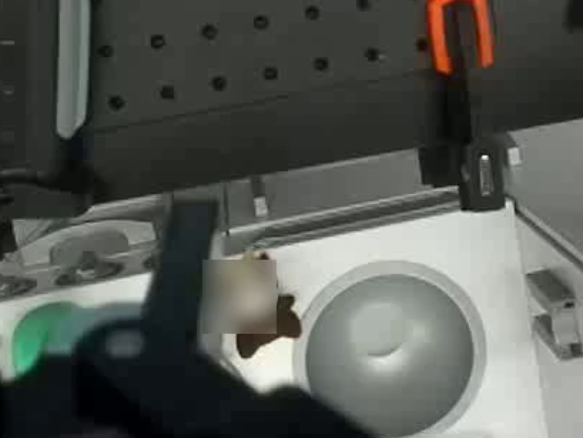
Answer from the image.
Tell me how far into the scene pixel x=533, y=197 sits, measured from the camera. 896mm
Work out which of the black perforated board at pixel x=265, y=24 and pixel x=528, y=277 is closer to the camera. The black perforated board at pixel x=265, y=24
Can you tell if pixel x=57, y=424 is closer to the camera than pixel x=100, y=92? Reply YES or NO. YES
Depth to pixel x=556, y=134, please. 1089mm
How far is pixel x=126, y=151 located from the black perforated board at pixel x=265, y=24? 97mm
